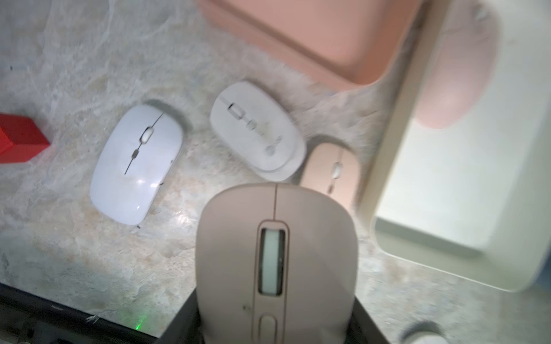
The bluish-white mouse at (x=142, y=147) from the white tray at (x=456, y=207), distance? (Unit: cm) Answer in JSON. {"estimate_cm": 34.6}
